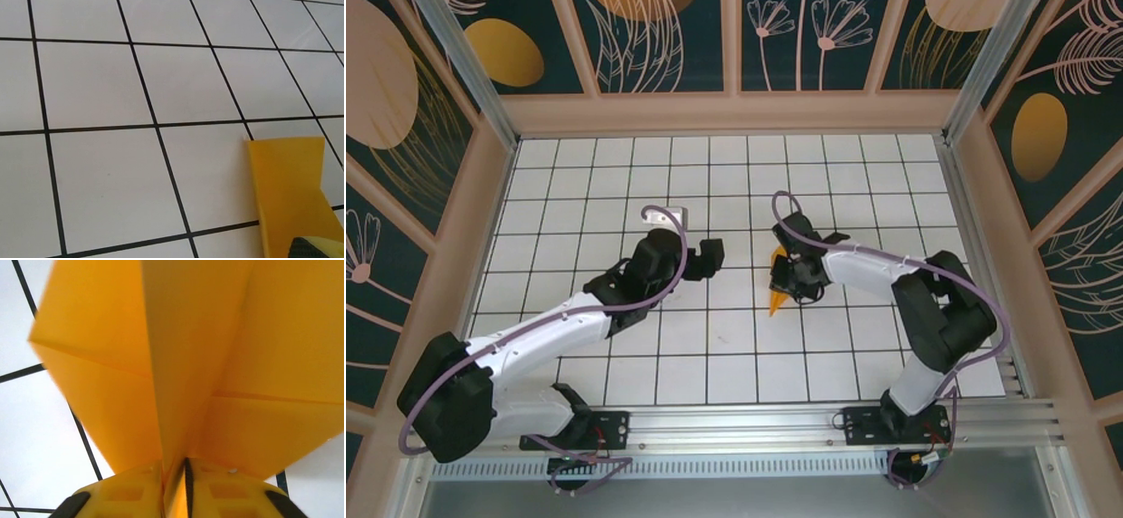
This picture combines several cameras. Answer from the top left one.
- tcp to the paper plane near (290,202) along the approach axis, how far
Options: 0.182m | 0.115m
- 0.182m
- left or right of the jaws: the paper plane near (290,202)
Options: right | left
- right
